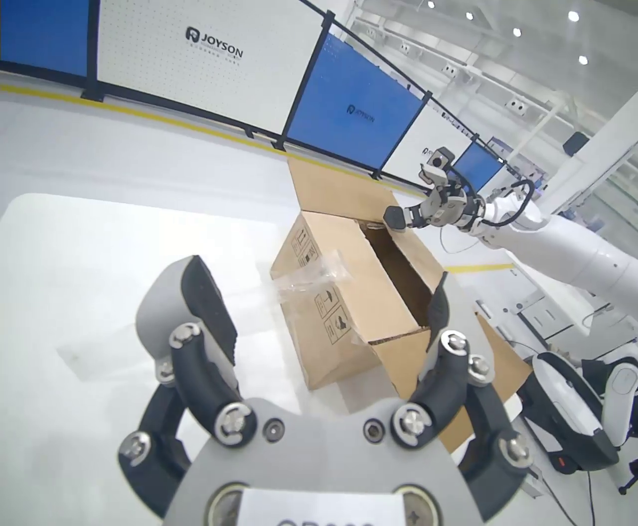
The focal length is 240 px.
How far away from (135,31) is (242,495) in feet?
7.960

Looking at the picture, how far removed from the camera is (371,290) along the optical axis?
334 millimetres

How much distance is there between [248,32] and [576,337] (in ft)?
12.823

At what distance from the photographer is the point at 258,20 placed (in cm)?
163.5

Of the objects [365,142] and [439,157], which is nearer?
[439,157]

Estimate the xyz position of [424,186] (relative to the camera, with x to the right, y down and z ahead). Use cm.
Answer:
(165.3, -127.8, 393.2)

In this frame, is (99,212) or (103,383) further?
(99,212)

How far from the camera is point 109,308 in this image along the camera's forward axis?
308 millimetres

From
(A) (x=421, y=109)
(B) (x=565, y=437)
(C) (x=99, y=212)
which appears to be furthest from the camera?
(A) (x=421, y=109)

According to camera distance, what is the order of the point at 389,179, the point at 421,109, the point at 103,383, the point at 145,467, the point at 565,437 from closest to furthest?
1. the point at 145,467
2. the point at 103,383
3. the point at 565,437
4. the point at 421,109
5. the point at 389,179

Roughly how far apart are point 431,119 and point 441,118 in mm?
156

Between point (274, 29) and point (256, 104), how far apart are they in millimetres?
562

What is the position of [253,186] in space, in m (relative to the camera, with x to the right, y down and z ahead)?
(-0.545, -0.595, 1.815)

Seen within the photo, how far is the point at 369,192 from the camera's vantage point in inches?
20.66

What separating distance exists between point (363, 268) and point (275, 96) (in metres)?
2.357

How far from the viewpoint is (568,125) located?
4.894 meters

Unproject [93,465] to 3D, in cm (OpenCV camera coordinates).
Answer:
(-22.9, 20.0, 20.9)

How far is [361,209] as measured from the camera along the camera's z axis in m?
0.473

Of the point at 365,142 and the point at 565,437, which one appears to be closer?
the point at 565,437

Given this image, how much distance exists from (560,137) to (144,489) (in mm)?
8094

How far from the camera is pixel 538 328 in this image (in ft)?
7.881

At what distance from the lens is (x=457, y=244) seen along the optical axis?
3.180m

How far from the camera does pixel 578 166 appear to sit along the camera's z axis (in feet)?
15.460
